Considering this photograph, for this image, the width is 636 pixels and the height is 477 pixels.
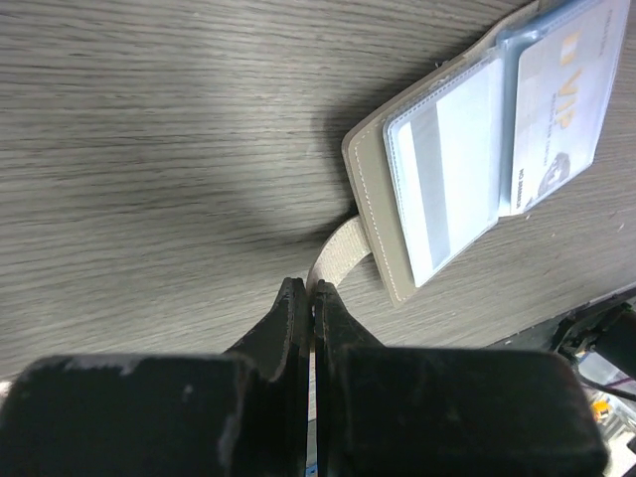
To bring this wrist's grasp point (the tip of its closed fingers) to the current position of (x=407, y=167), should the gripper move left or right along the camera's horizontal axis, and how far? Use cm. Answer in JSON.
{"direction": "right", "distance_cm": 3.7}

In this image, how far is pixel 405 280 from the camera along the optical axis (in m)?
0.185

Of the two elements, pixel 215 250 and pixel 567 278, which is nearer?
pixel 215 250

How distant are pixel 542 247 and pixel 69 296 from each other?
28.4cm

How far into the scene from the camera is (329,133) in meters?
0.138

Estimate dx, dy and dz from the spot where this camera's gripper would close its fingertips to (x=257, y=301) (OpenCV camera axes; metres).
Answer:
(-0.022, 0.007, 0.015)

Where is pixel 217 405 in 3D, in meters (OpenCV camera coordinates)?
(-0.008, 0.013, 0.032)

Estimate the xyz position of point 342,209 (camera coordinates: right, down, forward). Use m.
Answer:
(0.010, -0.013, 0.160)

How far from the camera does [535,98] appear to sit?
15.9cm

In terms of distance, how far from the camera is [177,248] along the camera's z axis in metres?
0.133

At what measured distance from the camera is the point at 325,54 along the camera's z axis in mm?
122

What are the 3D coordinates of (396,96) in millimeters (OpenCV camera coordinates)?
(27, -50, 136)

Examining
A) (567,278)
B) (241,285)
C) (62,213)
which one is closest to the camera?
(62,213)

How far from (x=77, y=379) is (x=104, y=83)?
8.9 cm

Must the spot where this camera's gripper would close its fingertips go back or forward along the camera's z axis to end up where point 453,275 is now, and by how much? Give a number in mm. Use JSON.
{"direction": "forward", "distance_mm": 85}

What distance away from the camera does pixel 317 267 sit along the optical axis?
0.498 ft

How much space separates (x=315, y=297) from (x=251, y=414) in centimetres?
8.7

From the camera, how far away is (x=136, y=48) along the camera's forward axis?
97 millimetres

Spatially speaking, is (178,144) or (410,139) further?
(410,139)

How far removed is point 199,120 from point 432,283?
16.4 centimetres

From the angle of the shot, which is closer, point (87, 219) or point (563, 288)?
point (87, 219)

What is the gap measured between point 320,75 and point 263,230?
58mm

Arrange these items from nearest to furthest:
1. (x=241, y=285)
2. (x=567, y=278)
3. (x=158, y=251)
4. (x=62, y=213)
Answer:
(x=62, y=213)
(x=158, y=251)
(x=241, y=285)
(x=567, y=278)

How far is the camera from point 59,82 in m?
0.093

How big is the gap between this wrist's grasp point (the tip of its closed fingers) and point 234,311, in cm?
3.6

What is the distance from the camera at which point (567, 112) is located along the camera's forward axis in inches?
6.90

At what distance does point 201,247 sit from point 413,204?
0.085 meters
